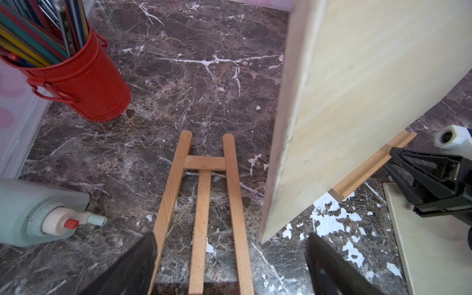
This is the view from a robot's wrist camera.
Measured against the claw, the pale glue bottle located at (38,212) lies left.
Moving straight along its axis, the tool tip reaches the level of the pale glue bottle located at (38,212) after 0.061 m.
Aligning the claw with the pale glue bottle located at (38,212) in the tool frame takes 0.198 m left and 0.045 m down.
